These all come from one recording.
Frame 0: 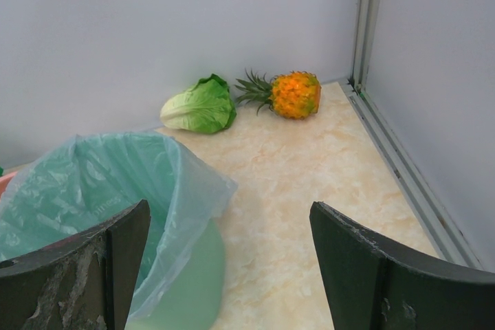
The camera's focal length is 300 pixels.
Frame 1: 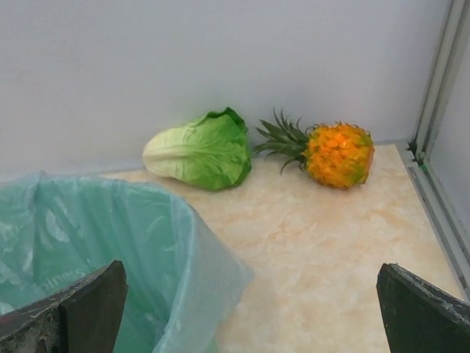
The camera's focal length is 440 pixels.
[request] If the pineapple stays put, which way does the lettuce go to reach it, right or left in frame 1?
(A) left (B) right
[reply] B
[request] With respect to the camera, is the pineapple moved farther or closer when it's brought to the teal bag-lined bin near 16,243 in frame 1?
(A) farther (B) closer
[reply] B
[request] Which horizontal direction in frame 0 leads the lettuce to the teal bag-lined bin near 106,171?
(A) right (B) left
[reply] B
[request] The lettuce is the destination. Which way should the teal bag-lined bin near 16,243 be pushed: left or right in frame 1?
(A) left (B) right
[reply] B
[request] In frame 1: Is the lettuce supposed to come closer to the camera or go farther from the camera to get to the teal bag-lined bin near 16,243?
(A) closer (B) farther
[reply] A
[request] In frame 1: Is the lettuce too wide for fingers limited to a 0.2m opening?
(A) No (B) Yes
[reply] A
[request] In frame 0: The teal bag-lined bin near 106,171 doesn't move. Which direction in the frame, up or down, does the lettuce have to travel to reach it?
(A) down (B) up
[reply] A
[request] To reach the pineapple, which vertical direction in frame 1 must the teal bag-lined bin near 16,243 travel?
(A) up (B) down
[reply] A
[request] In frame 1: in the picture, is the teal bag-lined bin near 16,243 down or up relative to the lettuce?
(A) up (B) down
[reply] B
